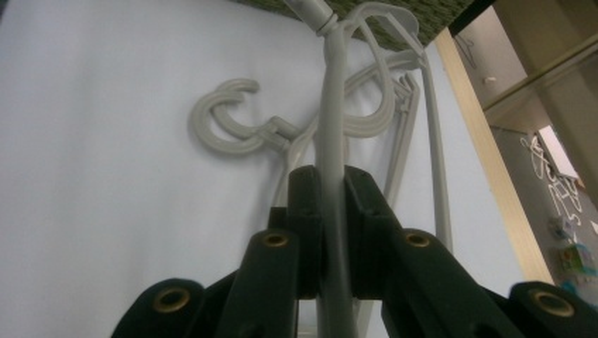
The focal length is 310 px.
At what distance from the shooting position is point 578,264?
56.42 inches

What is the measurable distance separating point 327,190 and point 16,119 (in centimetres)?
22.5

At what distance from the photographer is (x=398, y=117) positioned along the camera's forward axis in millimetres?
366

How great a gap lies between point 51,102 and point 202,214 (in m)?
0.130

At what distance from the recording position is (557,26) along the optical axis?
1.282m

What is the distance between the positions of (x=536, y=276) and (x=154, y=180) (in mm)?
453

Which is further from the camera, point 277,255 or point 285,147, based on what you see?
point 285,147

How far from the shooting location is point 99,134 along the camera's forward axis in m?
0.216

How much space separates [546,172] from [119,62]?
2.199 metres

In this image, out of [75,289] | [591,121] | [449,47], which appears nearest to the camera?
[75,289]

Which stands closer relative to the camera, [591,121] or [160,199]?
[160,199]

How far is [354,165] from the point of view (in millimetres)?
312

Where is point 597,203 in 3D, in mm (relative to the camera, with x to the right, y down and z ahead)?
(1151, 133, 1176)

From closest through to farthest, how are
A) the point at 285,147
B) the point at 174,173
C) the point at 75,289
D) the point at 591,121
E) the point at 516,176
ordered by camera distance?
the point at 75,289 → the point at 174,173 → the point at 285,147 → the point at 591,121 → the point at 516,176

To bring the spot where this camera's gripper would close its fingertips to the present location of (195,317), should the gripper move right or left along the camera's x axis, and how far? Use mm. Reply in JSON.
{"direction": "left", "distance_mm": 27}

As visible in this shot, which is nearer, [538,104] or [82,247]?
[82,247]

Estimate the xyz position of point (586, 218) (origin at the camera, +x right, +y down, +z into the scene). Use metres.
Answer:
(1.648, 0.287, 1.748)

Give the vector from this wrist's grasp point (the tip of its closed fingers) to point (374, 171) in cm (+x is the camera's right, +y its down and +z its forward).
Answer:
(6.9, -0.4, 20.3)

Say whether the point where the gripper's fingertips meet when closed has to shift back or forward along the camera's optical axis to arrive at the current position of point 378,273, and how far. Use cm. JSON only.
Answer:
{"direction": "back", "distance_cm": 3.8}

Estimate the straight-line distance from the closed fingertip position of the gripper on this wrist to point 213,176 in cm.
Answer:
14.7

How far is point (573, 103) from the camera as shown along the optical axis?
1238mm

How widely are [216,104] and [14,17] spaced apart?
0.154 metres

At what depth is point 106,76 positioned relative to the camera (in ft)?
0.773

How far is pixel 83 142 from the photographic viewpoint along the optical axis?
8.26 inches

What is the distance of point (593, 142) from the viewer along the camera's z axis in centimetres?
118.1

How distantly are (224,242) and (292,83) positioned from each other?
0.176 metres

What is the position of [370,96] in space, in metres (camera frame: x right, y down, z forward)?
(0.084, -0.086, 0.361)
